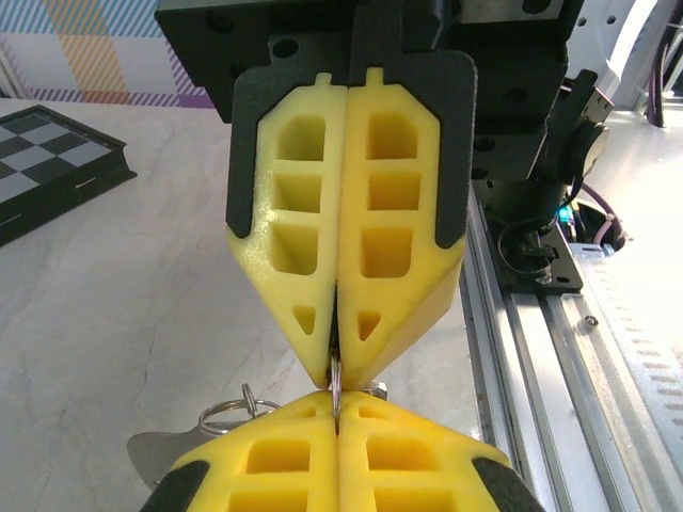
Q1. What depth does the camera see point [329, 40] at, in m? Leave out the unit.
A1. 0.095

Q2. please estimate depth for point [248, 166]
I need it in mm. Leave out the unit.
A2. 91

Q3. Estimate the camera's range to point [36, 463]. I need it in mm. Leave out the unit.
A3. 255

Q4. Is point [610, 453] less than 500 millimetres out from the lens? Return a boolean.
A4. true

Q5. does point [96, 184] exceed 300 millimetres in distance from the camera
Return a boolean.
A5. true

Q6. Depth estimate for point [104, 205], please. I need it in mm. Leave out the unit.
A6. 448

